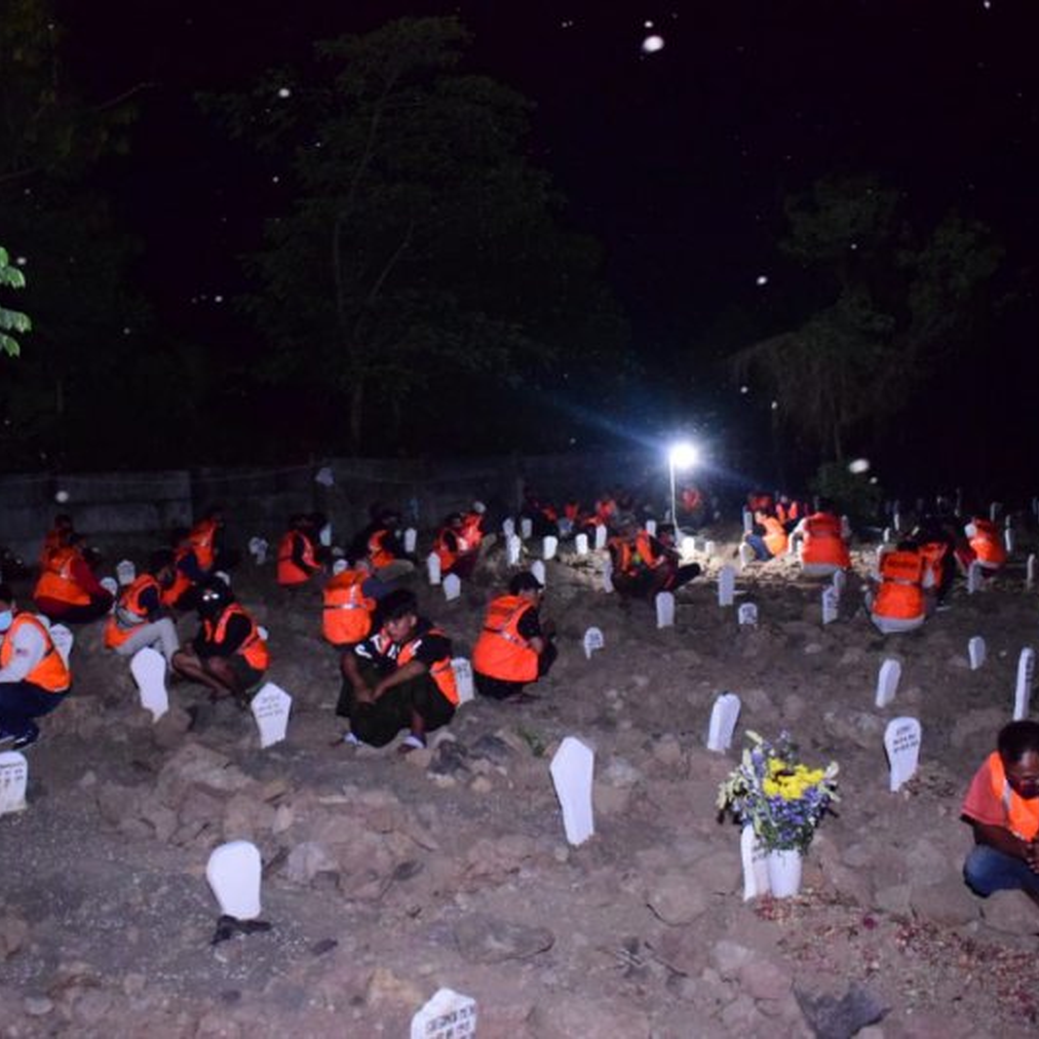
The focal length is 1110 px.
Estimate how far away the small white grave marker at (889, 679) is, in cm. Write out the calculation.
Edges: (892, 657), (883, 708)
Real span parallel to the image plane ~ 40.9 cm
Apparent span = sqrt((892 - 883)**2 + (708 - 657)**2) = 52 px
Depth = focal length * real span / apparent span = 1110 * 40.9 / 52 = 873.1 cm
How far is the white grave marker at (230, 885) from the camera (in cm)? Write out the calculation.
Edges: (237, 839), (237, 920)
Real span parallel to the image plane ~ 39.2 cm
Apparent span = 920 - 839 = 81 px
Depth = focal length * real span / apparent span = 1110 * 39.2 / 81 = 537.2 cm
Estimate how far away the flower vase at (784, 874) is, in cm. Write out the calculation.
Edges: (784, 849), (784, 899)
Real span parallel to the image plane ~ 25.2 cm
Apparent span = 899 - 849 = 50 px
Depth = focal length * real span / apparent span = 1110 * 25.2 / 50 = 559.4 cm
